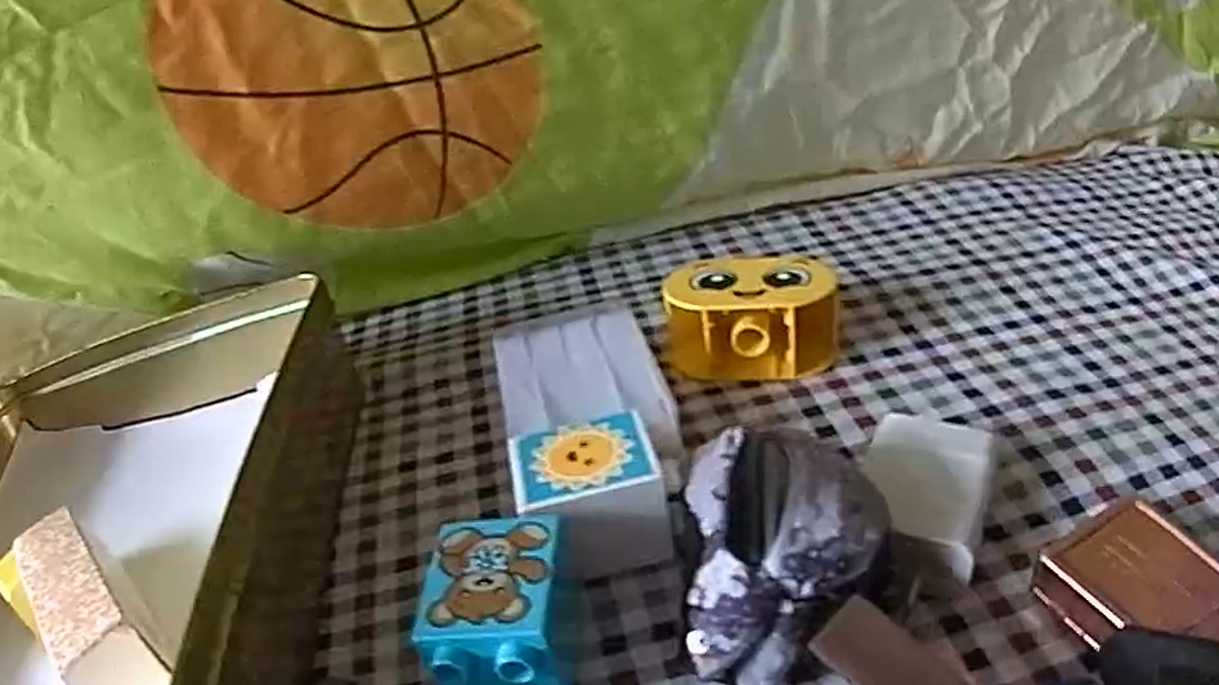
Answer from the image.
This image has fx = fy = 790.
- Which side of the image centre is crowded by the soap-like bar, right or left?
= right
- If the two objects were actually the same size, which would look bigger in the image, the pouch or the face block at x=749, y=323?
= the pouch
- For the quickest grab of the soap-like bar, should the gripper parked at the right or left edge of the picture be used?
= right
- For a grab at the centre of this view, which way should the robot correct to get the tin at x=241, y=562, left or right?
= left
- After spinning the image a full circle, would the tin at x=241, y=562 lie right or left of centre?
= left
